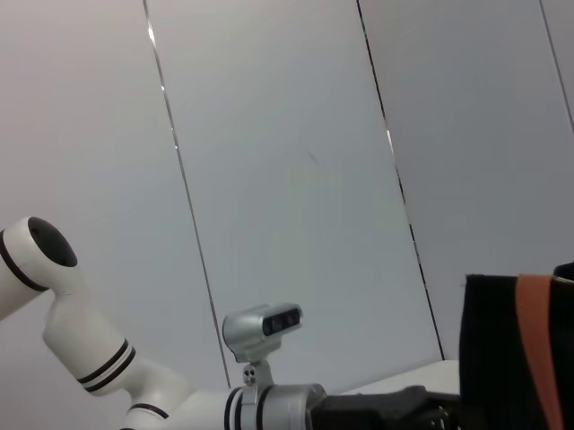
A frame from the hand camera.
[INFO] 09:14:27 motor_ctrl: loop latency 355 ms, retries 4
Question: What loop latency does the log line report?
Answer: 355 ms

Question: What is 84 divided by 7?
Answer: 84 divided by 7 is 12.

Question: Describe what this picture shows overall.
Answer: A white robot arm with dark bands around its joints reaches in from the left, with a small silver camera-like device mounted on top of it. At the right edge is a black object with an orange stripe. Behind everything are large pale grey panels separated by thin, slanting seams.

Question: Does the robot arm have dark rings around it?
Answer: Yes, it does.

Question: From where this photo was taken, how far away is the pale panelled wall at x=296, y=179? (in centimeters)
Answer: 96.5

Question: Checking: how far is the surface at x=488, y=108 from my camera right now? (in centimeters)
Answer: 79.9

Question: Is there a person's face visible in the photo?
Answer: No, there isn't.

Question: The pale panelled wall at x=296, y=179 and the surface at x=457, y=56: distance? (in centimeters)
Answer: 33.0

